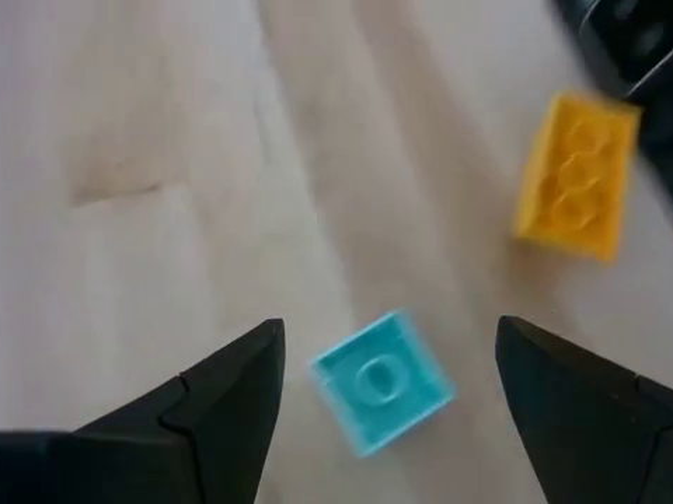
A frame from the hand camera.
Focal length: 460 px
Any idea how far the yellow block at [576, 174] is from the small teal block at [380, 381]? Measure in meters. Round it.
0.10 m.
Find the depth of the small teal block at [380, 381]. Measure in meters. Round it.
0.14 m.
Compare the yellow block at [576, 174] with the spot at pixel [237, 409]: which one is closer to the camera?
The spot at pixel [237, 409].
How far does the camera sit from the spot at pixel [509, 59]? Measure in meters. Round it.
0.20 m.
What's the z-distance of the spot at pixel [311, 268] from the camera? Measure in meters. Round it.
0.17 m.
Depth reading at the spot at pixel [454, 469]? Measure in meters. Round it.
0.15 m.
Check whether the distance from the camera to the spot at pixel [532, 39] exceeds 0.44 m.
No.
